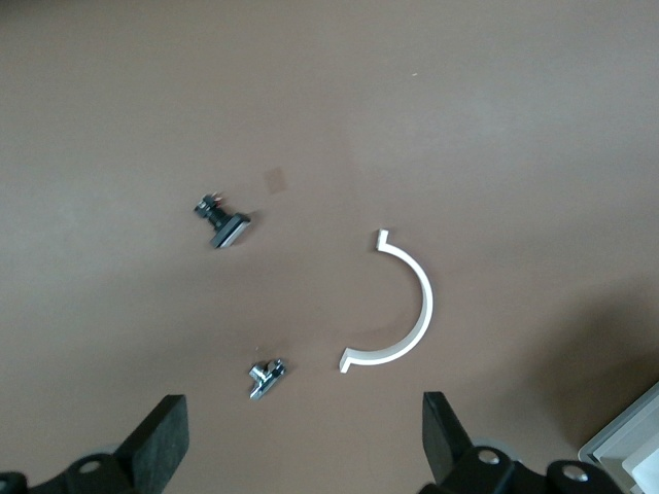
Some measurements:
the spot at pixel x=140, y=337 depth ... 529 millimetres
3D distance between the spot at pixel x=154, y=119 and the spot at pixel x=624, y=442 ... 749 millimetres
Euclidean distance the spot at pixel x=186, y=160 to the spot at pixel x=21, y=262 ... 257 millimetres
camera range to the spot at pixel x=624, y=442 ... 540 millimetres
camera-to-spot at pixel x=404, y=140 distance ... 497 millimetres
